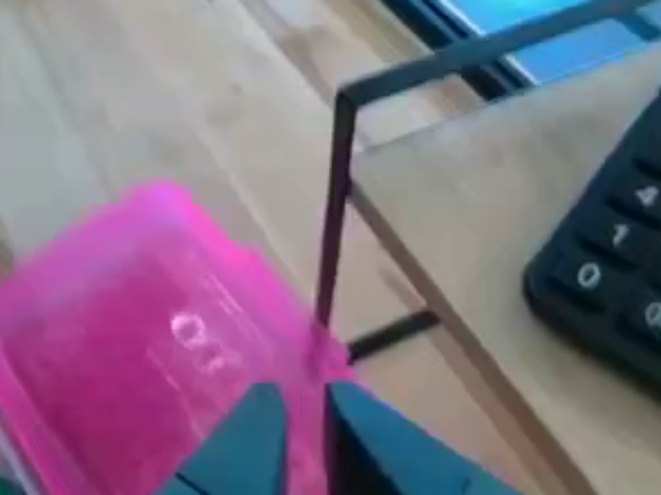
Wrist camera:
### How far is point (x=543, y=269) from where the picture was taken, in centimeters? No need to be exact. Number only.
22

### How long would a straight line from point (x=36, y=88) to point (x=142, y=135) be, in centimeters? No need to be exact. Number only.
9

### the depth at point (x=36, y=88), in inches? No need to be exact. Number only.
19

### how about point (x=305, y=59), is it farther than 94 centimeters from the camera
no

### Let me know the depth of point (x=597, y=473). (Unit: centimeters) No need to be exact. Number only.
20

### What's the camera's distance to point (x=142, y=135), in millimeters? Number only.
461

